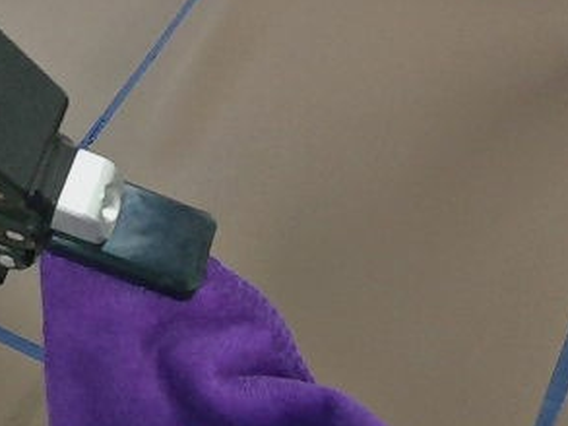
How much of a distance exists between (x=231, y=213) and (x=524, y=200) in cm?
19.4

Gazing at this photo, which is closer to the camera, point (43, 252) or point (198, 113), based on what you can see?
point (43, 252)

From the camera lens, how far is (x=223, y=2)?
30.63 inches

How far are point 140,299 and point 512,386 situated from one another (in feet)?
1.121

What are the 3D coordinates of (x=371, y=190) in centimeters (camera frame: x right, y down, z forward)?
(5.8, -1.5, 61.5)

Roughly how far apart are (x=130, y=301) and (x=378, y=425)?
6.5cm

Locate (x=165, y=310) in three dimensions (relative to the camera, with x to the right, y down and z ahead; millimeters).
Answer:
(-29, 24, 219)

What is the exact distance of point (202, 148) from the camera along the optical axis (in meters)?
0.681

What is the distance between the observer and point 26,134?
0.646 ft

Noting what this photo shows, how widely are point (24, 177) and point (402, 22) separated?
0.547m

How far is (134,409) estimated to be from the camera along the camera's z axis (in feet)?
0.708

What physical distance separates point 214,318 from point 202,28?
578 mm

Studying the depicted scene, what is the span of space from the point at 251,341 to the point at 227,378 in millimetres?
11

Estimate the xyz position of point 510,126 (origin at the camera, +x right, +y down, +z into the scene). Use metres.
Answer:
(0.150, -0.058, 0.616)

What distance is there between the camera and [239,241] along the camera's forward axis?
0.620 metres

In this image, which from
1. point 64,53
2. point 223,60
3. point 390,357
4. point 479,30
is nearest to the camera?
point 390,357

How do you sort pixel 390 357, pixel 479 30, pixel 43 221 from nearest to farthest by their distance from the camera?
1. pixel 43 221
2. pixel 390 357
3. pixel 479 30

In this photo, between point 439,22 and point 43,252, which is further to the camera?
point 439,22

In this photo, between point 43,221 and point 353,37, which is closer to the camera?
point 43,221

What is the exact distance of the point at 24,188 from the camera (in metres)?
0.196

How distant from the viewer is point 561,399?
0.502 m

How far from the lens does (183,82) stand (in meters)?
0.732

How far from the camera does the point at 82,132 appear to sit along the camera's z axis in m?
0.730
